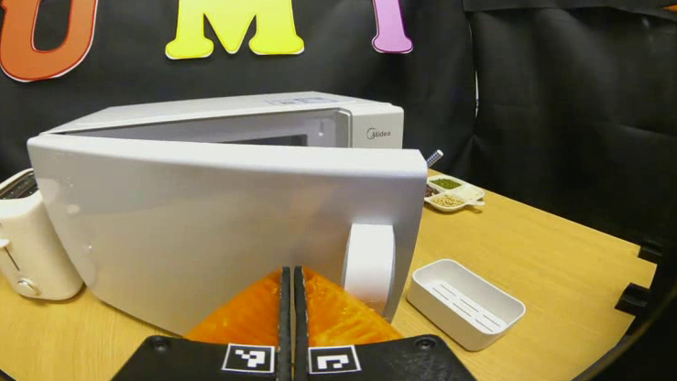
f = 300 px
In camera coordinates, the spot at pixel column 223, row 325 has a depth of 9.3 centimetres.
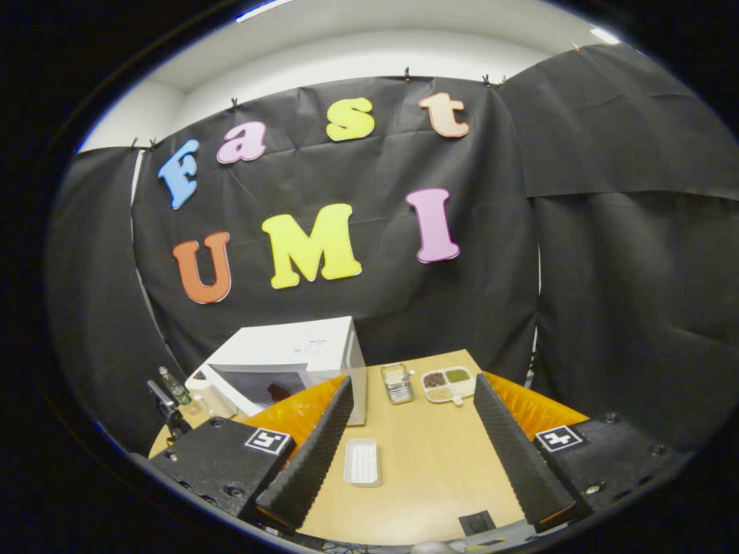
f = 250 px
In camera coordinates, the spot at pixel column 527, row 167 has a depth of 74.3 centimetres.
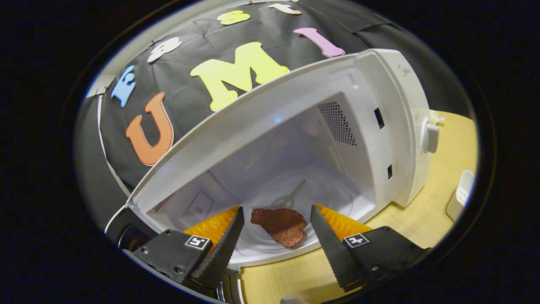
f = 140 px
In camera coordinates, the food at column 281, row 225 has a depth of 19.4 centimetres.
